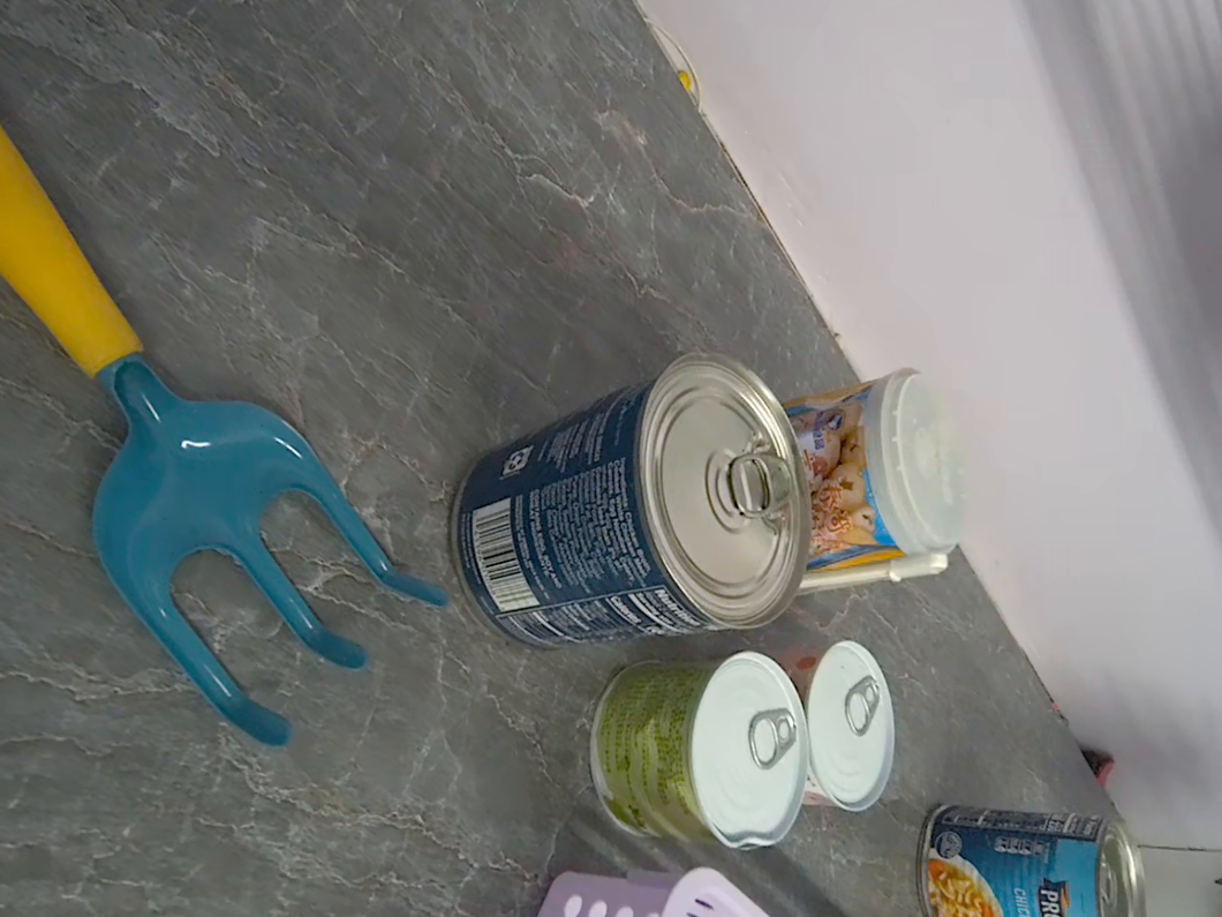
The physical length of the dark-blue can at (633, 520) comes to roughly 13.2 cm.
The depth of the blue garden fork is 23.9 cm.
Between the green can at (694, 727) and the dark-blue can at (633, 520), the nearer to the camera turns out to be the dark-blue can.
The dark-blue can at (633, 520) has a width of 7.4 cm.
The longest side of the green can at (694, 727) is approximately 9.5 cm.
